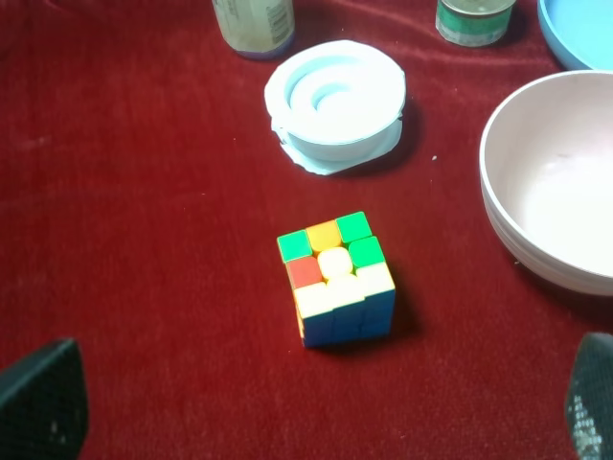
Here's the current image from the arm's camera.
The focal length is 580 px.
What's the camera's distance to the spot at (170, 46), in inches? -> Around 20.2 inches.
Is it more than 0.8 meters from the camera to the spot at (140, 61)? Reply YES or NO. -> NO
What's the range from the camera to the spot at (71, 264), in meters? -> It's 0.405 meters away.
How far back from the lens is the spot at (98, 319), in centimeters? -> Depth: 38.2 centimeters.
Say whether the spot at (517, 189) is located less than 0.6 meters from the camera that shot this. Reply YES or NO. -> YES
